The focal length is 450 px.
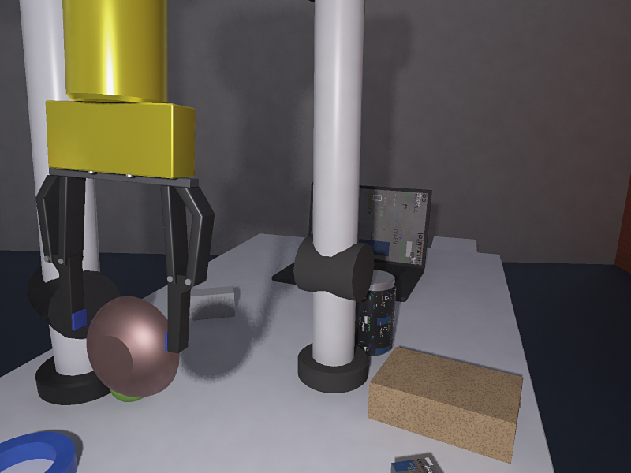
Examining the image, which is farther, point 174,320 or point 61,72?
point 61,72

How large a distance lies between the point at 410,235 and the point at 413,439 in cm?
72.6

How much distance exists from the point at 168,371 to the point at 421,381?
0.396m

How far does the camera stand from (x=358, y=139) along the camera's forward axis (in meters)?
0.645

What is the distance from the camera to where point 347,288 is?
0.660 meters

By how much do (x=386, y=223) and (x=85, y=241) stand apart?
827 mm

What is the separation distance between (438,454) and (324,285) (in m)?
0.268

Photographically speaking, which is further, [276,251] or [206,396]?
[276,251]

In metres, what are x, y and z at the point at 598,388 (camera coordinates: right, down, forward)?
(1.344, 0.722, 2.163)

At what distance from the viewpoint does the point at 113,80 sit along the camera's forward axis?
29.5cm

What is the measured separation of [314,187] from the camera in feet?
2.206

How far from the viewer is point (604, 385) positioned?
2.183 meters

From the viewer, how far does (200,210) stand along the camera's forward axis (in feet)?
1.027

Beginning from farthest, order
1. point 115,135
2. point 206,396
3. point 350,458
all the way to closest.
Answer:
point 206,396 > point 350,458 > point 115,135

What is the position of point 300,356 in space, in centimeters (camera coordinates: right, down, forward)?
(-2.5, 19.7, 74.4)

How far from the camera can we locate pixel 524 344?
2.584 meters

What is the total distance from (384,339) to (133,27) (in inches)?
25.59

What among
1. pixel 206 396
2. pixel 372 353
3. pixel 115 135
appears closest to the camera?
pixel 115 135

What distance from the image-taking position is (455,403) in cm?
58.7

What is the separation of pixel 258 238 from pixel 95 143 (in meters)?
1.288

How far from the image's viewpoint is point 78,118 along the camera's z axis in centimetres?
32.5

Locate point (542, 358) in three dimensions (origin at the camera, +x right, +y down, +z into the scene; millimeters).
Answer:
(1212, 651, 2431)

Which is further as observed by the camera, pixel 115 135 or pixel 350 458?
pixel 350 458
